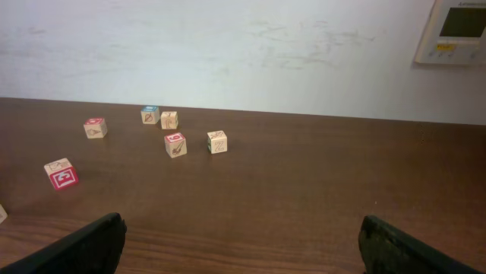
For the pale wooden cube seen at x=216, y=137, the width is 3.5 centimeters.
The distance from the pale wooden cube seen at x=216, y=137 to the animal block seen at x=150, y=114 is 18.9 centimeters.
